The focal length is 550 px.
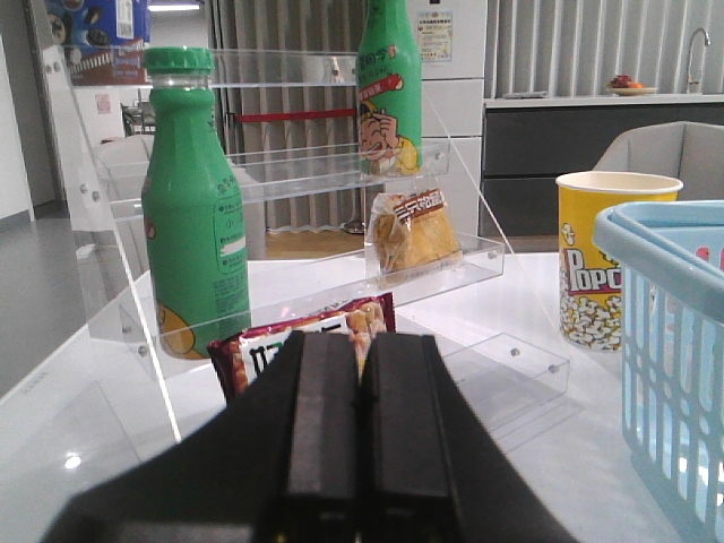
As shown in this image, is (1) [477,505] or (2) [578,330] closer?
(1) [477,505]

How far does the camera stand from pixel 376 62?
20.79 inches

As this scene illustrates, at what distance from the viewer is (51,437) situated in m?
0.474

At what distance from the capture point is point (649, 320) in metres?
0.363

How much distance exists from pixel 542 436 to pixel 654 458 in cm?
9.5

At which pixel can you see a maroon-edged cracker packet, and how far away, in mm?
[358,321], 400 mm

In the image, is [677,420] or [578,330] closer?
[677,420]

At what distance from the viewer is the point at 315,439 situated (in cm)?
8.1

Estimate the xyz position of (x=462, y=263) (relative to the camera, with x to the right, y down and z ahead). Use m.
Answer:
(0.094, 0.016, 0.523)

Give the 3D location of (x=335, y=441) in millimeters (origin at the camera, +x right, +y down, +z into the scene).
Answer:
(-4, 29, 81)

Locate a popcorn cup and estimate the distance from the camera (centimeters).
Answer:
(611, 255), 36.2 centimeters

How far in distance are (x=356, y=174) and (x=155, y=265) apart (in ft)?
0.711

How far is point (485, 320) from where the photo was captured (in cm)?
69.0

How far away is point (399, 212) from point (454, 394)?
1.309 feet

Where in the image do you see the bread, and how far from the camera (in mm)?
(414, 233), 494 mm

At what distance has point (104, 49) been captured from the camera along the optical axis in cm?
42.5

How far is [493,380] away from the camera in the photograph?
548mm

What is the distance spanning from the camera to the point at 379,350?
0.343 feet

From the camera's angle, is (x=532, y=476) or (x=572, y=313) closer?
(x=532, y=476)

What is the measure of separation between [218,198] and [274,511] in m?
0.313
